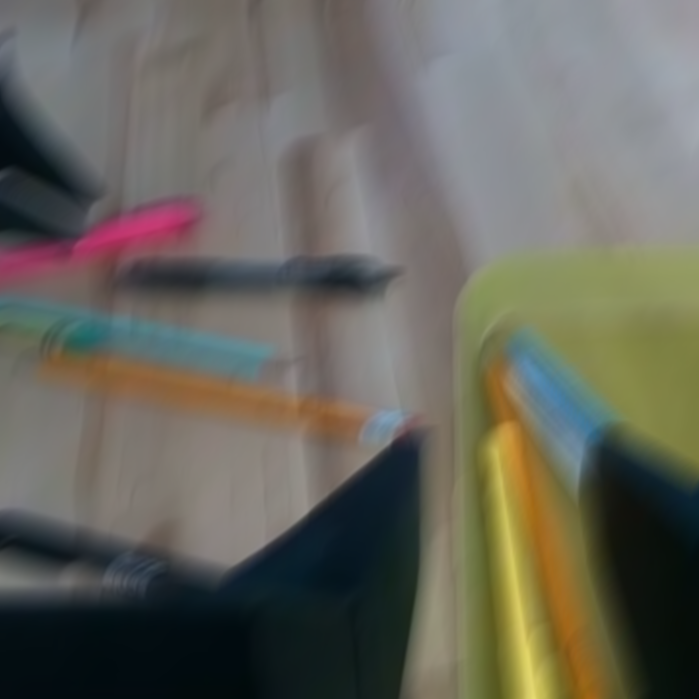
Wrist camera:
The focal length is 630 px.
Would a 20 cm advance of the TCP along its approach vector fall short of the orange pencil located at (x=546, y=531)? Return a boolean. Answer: false
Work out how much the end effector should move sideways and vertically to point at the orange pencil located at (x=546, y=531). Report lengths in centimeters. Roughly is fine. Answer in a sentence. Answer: Shift 3 cm to the right and 9 cm down.
